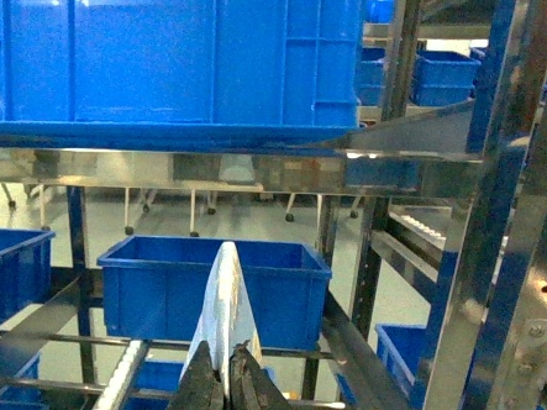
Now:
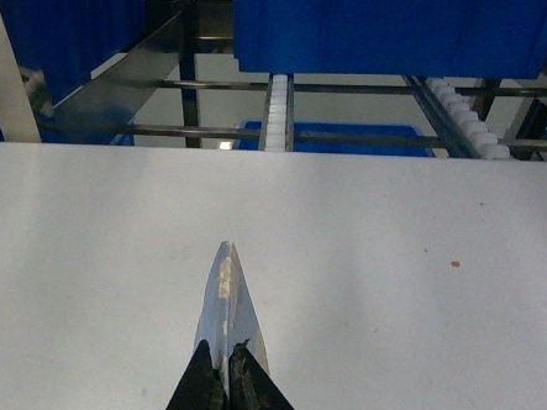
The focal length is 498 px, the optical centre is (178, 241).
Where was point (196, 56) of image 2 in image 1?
[91, 309]
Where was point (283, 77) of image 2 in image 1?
[138, 342]
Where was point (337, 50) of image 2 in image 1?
[176, 323]
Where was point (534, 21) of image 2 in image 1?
[301, 313]
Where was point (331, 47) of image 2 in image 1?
[171, 321]
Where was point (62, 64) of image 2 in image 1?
out of view
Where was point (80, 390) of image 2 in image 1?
out of view
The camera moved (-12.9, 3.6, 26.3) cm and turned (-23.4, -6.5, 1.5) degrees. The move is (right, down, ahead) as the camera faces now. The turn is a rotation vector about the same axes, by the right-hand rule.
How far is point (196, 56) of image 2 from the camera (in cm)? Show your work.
Same point in image 1: (91, 309)
Lens distortion: small
Without the rotation = (91, 309) rotated by (23.4, 6.5, -1.5) degrees = (147, 104)
Disparity in x = 147 - 196 = -49 px
Pixels from centre = 147 - 178 = -31 px
Depth = (focal length * move right - pixels from centre * move ahead) / disparity = (498 * (-12.9) - (-31) * 26.3) / (-49) = (-6424.2 - (-815.3)) / (-49) = -5608.9 / (-49) = 114.5 cm
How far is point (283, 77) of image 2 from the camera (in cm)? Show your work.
Same point in image 1: (138, 342)
Lens distortion: small
Without the rotation = (138, 342) rotated by (23.4, 6.5, -1.5) degrees = (195, 136)
Disparity in x = 195 - 283 = -88 px
Pixels from centre = 195 - 178 = 17 px
Depth = (focal length * move right - pixels from centre * move ahead) / disparity = (498 * (-12.9) - 17 * 26.3) / (-88) = (-6424.2 - 447.1) / (-88) = -6871.3 / (-88) = 78.1 cm
